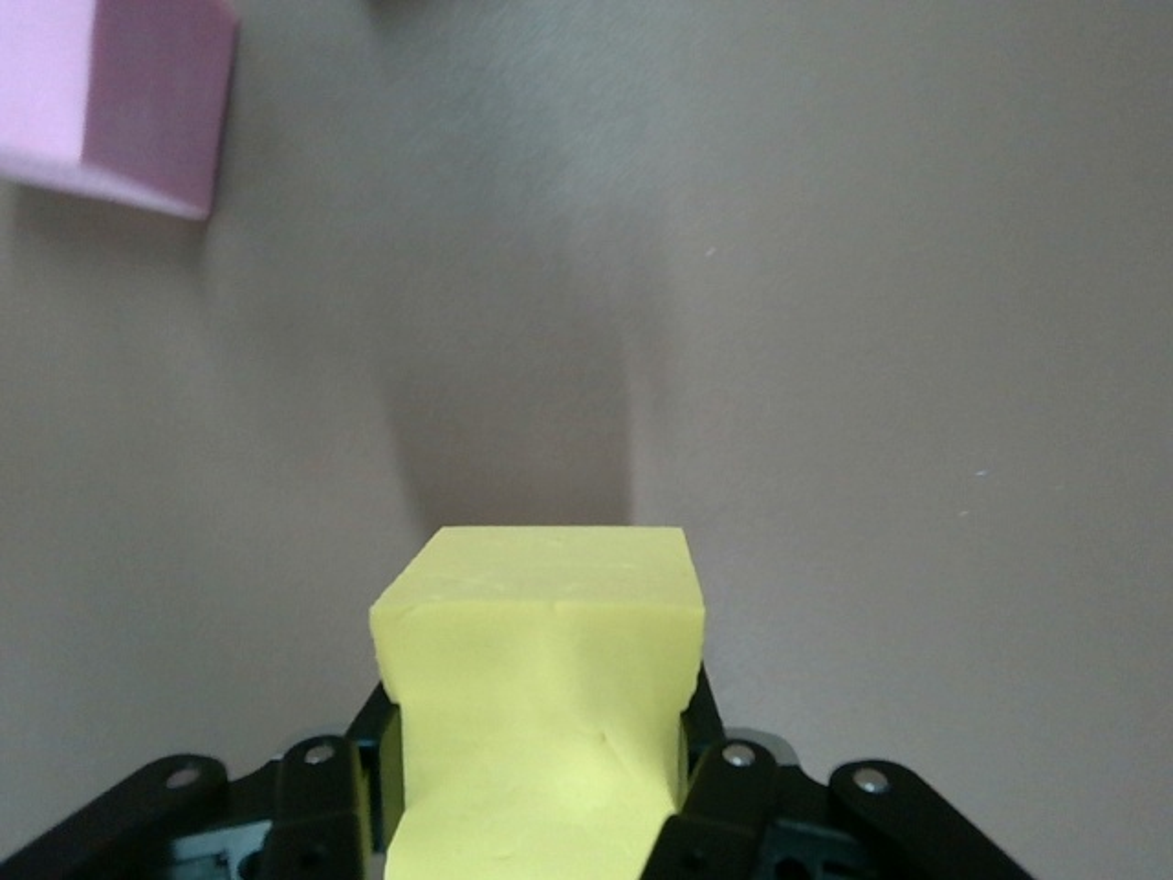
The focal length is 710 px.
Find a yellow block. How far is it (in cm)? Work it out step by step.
Position in the image: (539, 649)
Opposite edges: (400, 703), (686, 703)
Size in the image = 686 - 400 = 286 px
Actual size ≈ 5.4 cm
Depth = focal length × actual size / size in the image = 710 × 5.4 / 286 = 13.4 cm
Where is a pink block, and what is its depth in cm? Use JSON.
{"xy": [112, 83], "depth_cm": 16.7}
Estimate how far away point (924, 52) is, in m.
0.22
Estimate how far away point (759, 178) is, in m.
0.23
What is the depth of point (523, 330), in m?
0.23
